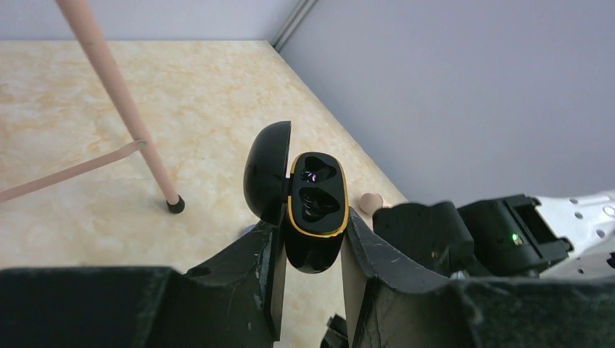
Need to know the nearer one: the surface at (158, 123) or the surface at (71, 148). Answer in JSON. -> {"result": "surface at (71, 148)"}
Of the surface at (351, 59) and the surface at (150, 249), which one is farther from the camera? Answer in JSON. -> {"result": "surface at (351, 59)"}
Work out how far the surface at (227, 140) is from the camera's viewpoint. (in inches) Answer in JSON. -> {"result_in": 21.1}
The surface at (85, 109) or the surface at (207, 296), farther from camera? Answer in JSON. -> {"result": "surface at (85, 109)"}
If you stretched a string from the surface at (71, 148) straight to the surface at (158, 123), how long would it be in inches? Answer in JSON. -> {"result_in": 4.8}
